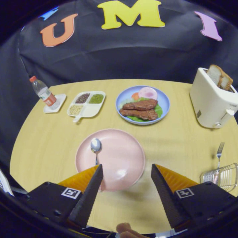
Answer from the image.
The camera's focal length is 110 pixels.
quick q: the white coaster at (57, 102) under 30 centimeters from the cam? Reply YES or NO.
NO
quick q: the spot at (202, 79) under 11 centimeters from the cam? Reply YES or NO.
NO
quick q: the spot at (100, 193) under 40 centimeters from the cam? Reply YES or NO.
YES
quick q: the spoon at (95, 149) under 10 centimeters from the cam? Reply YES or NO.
NO
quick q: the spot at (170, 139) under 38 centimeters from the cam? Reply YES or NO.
YES
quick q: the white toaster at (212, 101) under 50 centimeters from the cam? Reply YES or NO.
YES
